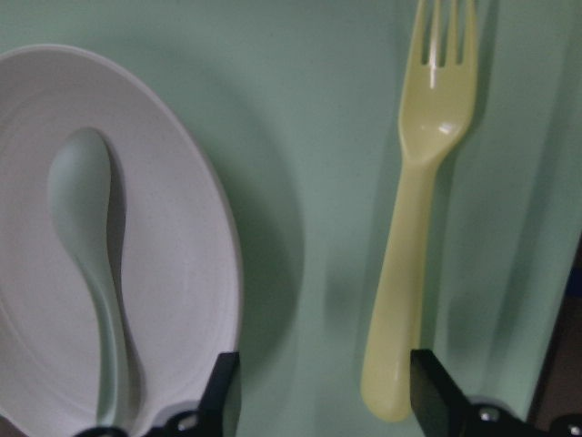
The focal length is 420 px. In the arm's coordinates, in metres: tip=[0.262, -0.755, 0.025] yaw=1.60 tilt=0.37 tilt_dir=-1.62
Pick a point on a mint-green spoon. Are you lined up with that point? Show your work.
Mint-green spoon: at (79, 175)
Where the gripper would land: (339, 351)
Gap right in the picture ~ -0.110 m
Gap up in the picture ~ 0.078 m
Picture right, in the arm's axes = (cos(yaw), sin(yaw)) = (cos(1.60), sin(1.60)) = (-0.029, 1.000)
Picture up, in the arm's axes = (-sin(yaw), cos(yaw)) = (-1.000, -0.029)
Move = gap right * picture right + gap up * picture up = -0.110 * (-0.029, 1.000) + 0.078 * (-1.000, -0.029) = (-0.075, -0.112) m
Goal = tip + move = (0.262, -0.755) + (-0.075, -0.112) = (0.187, -0.867) m
Distance to move = sqrt((-0.075)**2 + (-0.112)**2) = 0.135 m
Lined up (within 0.02 m)? 0.135 >= 0.02, so no
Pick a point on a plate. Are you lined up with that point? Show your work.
Plate: at (176, 270)
Where the gripper would land: (339, 351)
Gap right in the picture ~ -0.075 m
Gap up in the picture ~ 0.033 m
Picture right, in the arm's axes = (cos(yaw), sin(yaw)) = (cos(1.60), sin(1.60)) = (-0.029, 1.000)
Picture up, in the arm's axes = (-sin(yaw), cos(yaw)) = (-1.000, -0.029)
Move = gap right * picture right + gap up * picture up = -0.075 * (-0.029, 1.000) + 0.033 * (-1.000, -0.029) = (-0.031, -0.076) m
Goal = tip + move = (0.262, -0.755) + (-0.031, -0.076) = (0.231, -0.831) m
Distance to move = sqrt((-0.031)**2 + (-0.076)**2) = 0.082 m
Lined up (within 0.02 m)? 0.082 >= 0.02, so no
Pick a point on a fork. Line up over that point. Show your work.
Fork: at (437, 104)
Where the gripper would land: (339, 351)
Gap right in the picture ~ 0.041 m
Gap up in the picture ~ 0.098 m
Picture right, in the arm's axes = (cos(yaw), sin(yaw)) = (cos(1.60), sin(1.60)) = (-0.029, 1.000)
Picture up, in the arm's axes = (-sin(yaw), cos(yaw)) = (-1.000, -0.029)
Move = gap right * picture right + gap up * picture up = 0.041 * (-0.029, 1.000) + 0.098 * (-1.000, -0.029) = (-0.099, 0.038) m
Goal = tip + move = (0.262, -0.755) + (-0.099, 0.038) = (0.163, -0.717) m
Distance to move = sqrt((-0.099)**2 + 0.038**2) = 0.106 m
Lined up already (within 0.02 m)? 0.106 >= 0.02, so no
